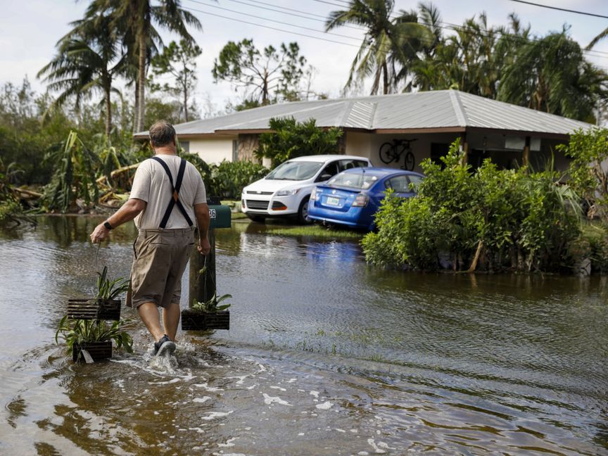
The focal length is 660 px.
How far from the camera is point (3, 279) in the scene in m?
8.80

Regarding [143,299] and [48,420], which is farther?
[143,299]

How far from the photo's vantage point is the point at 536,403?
475 centimetres

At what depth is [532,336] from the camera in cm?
660

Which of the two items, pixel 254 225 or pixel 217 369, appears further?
pixel 254 225

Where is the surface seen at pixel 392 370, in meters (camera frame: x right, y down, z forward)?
(0.71, 1.15, 5.35)

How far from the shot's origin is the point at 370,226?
1414 centimetres

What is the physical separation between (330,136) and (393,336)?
1585 cm

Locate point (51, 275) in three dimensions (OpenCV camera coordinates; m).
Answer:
(-3.52, 0.66, 9.21)

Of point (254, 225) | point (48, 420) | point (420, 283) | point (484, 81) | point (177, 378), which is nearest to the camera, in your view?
point (48, 420)

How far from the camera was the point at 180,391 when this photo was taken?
469 centimetres

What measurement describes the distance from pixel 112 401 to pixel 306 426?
135 centimetres

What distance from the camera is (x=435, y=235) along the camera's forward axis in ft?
32.9

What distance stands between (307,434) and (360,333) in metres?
2.60

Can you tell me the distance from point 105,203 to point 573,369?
16.6 meters

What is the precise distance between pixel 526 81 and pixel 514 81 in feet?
2.36

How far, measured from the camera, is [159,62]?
56844 mm

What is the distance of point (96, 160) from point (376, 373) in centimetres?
1514

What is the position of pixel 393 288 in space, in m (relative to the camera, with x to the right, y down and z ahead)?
(1.19, 0.81, 8.86)

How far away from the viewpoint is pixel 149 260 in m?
5.28

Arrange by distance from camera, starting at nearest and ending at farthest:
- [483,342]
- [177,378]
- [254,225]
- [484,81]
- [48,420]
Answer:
[48,420] < [177,378] < [483,342] < [254,225] < [484,81]

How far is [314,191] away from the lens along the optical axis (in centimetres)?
1501

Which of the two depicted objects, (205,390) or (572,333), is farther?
(572,333)
